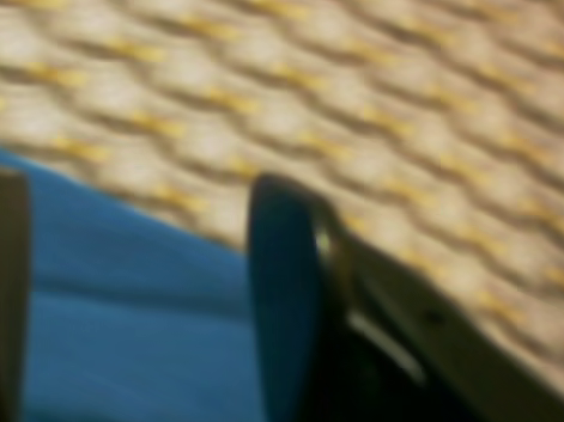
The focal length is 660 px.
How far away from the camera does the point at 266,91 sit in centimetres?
23.7

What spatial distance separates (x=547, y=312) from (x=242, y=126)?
139 millimetres

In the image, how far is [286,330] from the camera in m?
0.101

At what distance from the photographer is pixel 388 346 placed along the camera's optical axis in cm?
8.2

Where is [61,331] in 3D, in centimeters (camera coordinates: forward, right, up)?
(19.1, -6.7, -3.7)

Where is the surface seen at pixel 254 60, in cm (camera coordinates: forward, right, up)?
(23.6, -1.1, 5.2)

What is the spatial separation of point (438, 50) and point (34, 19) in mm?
149

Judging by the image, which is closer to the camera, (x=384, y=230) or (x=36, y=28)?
(x=36, y=28)

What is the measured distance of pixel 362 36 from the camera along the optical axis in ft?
0.837

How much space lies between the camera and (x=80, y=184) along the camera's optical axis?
0.199 metres

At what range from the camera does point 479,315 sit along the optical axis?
0.264 metres

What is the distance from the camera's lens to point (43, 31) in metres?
0.205

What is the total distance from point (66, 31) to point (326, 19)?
9.4 cm

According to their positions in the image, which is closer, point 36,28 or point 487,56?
point 36,28

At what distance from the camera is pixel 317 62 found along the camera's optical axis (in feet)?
0.809

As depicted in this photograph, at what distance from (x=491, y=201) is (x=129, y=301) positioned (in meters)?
0.145

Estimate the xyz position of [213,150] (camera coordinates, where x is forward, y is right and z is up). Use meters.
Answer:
(0.226, -0.024, 0.021)

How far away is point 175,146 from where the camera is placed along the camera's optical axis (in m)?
0.220

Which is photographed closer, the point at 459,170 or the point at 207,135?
the point at 207,135

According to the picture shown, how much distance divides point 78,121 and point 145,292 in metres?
0.060

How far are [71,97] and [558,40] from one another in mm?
194
